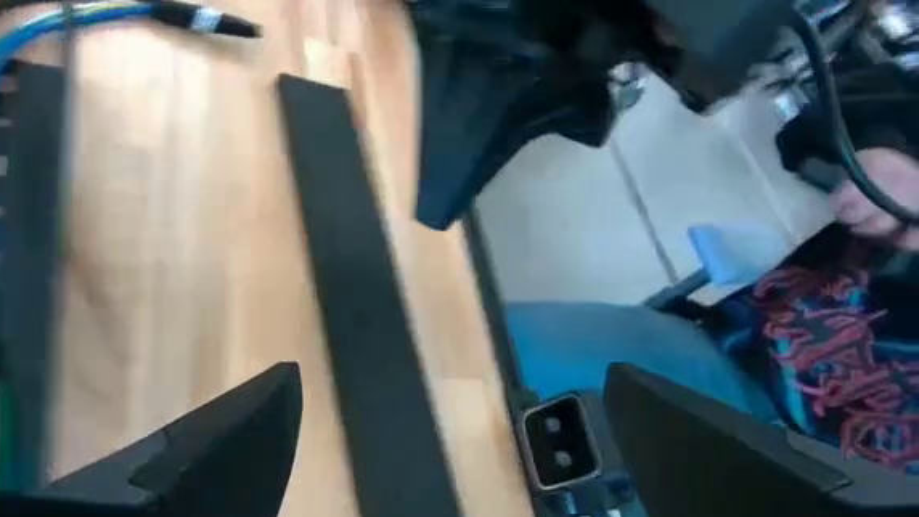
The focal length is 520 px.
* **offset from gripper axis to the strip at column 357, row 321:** left by 4.0 centimetres, down by 5.9 centimetres
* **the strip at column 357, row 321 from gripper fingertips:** 18.7 centimetres
